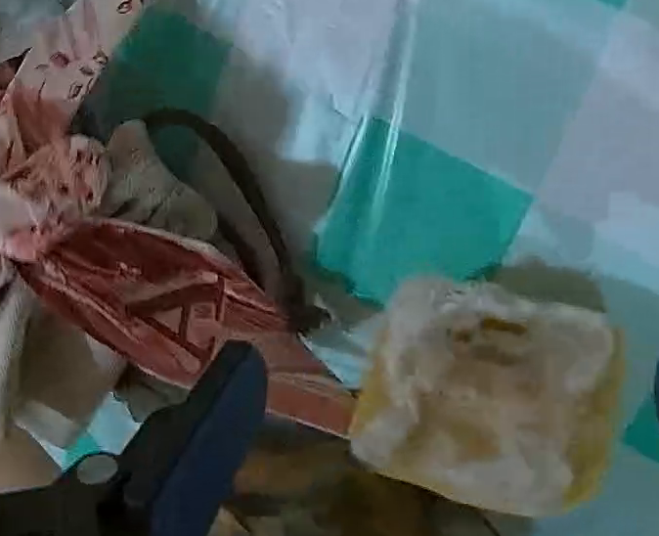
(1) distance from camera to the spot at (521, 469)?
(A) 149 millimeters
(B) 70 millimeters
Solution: A
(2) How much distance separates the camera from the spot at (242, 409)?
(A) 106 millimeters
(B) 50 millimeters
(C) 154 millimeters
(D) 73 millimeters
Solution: A
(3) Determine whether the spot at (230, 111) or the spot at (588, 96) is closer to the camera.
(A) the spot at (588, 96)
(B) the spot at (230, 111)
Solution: A
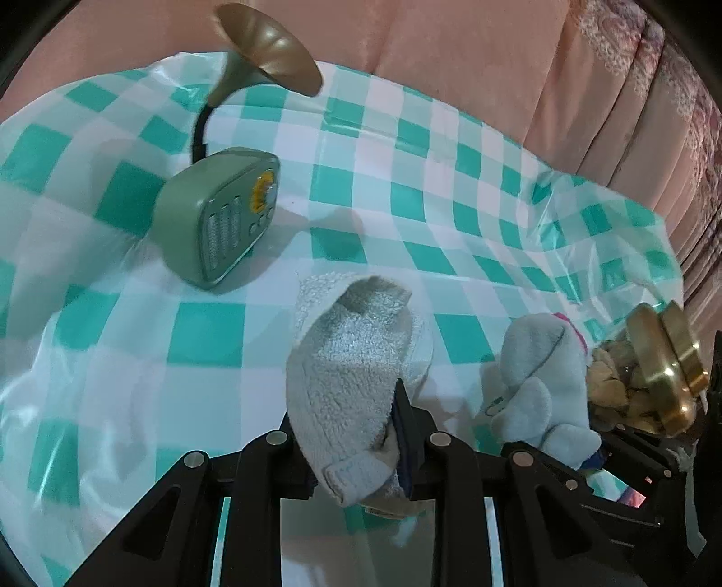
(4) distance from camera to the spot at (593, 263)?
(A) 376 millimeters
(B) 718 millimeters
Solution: A
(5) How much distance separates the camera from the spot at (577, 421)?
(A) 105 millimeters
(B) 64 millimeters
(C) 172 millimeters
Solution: A
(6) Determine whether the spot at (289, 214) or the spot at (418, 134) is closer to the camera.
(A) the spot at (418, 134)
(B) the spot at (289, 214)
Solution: B
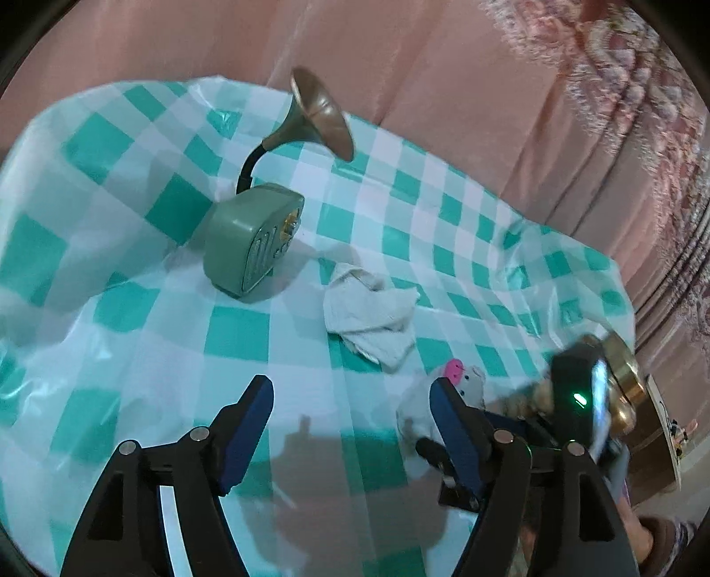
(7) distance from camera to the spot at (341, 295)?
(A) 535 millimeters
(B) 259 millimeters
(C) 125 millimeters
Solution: B
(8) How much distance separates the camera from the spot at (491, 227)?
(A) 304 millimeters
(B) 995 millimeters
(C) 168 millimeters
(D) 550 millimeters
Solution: D
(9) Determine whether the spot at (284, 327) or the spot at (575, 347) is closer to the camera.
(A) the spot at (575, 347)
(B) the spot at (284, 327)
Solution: A
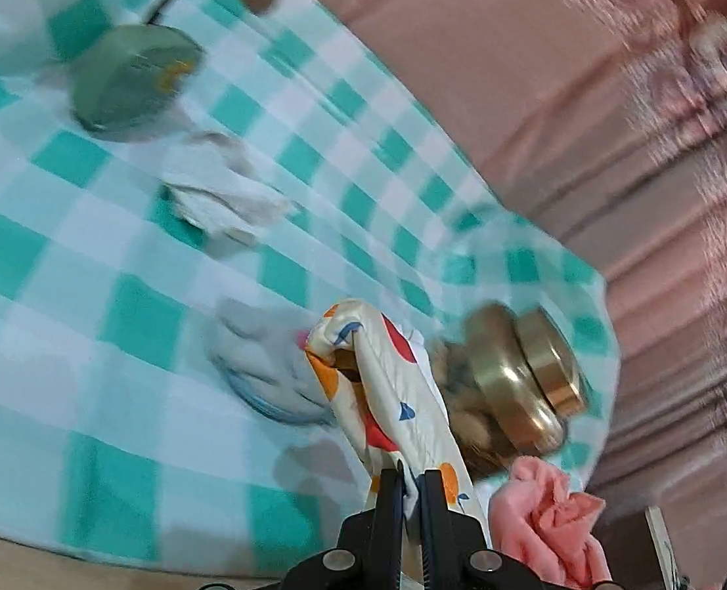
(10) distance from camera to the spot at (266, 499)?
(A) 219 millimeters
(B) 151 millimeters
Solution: A
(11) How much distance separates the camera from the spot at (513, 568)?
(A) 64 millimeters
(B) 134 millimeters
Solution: A
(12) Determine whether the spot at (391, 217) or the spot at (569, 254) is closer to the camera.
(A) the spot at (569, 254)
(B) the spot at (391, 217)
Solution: A
